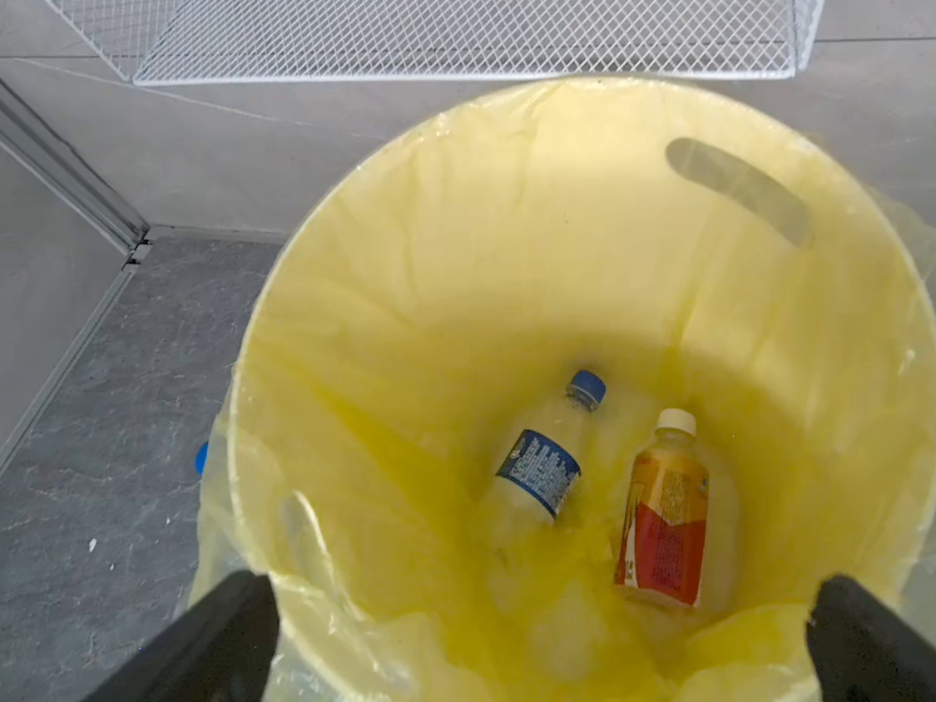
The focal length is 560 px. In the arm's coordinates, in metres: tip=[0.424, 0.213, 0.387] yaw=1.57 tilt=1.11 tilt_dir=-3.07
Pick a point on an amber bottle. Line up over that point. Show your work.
Amber bottle: at (669, 522)
Spot straight below the gripper: (609, 694)
Offset right in the picture ~ 0.050 m
Offset up in the picture ~ 0.090 m
Picture right, in the arm's axes = (cos(yaw), sin(yaw)) = (cos(1.57), sin(1.57)) = (0.001, 1.000)
Picture up, in the arm's axes = (-sin(yaw), cos(yaw)) = (-1.000, 0.001)
Move = offset right * picture right + offset up * picture up = 0.050 * (0.001, 1.000) + 0.090 * (-1.000, 0.001) = (-0.090, 0.050) m
Goal = tip + move = (0.424, 0.213) + (-0.090, 0.050) = (0.334, 0.263) m
Distance to move = sqrt((-0.090)**2 + 0.050**2) = 0.103 m
Lined up already (within 0.02 m)? 0.103 >= 0.02, so no
